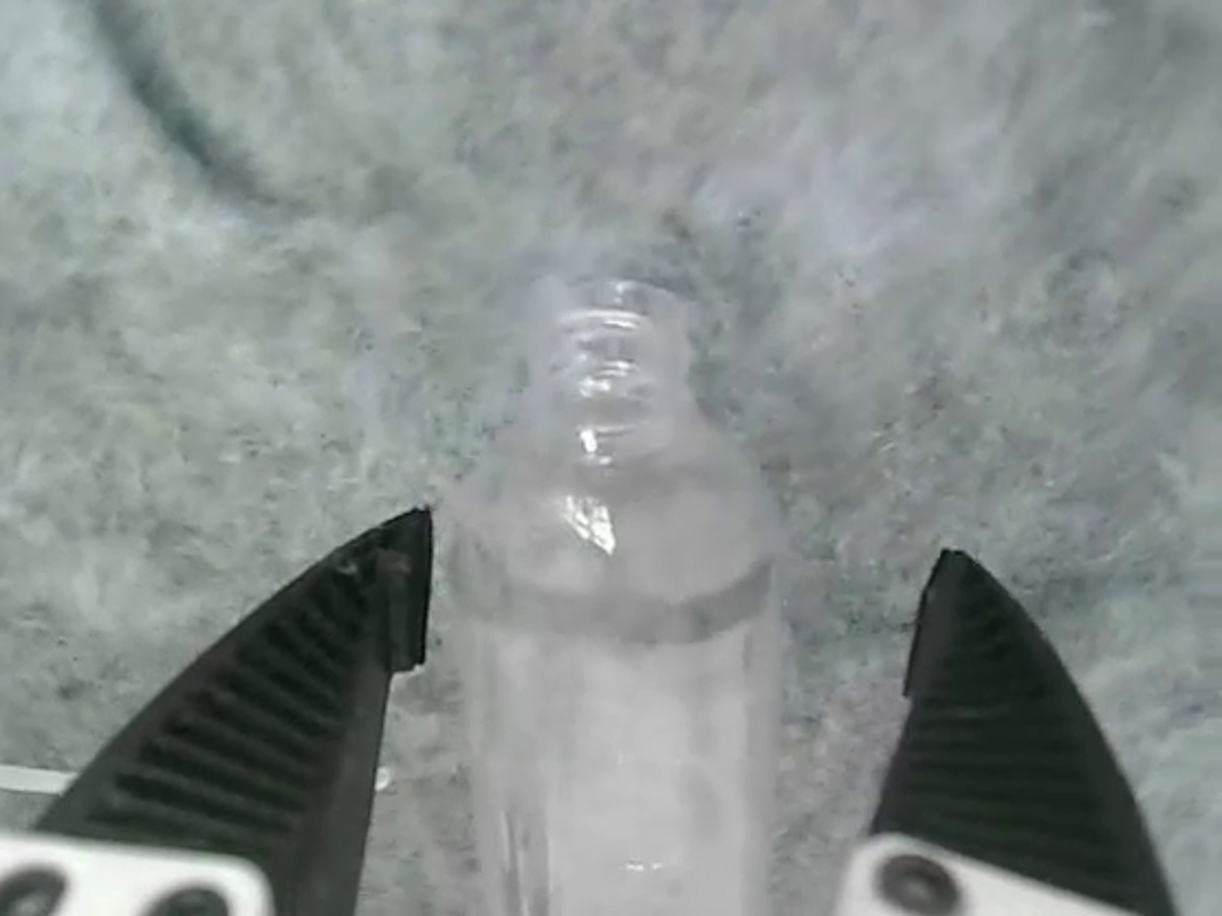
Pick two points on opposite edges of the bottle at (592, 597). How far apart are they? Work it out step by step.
Real span ≈ 4.9 cm
Endpoints: (456, 597), (776, 597)
Span in the image = 776 − 456 = 320 px
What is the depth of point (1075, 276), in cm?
13.2
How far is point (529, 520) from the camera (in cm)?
13.6
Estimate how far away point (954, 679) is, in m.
0.10
